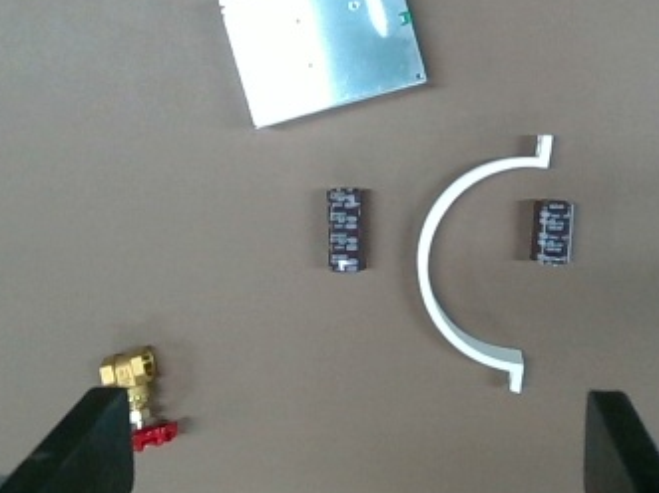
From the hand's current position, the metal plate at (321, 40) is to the left.
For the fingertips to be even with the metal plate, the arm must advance 405 millimeters.
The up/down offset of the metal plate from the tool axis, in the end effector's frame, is 100 millimeters up.
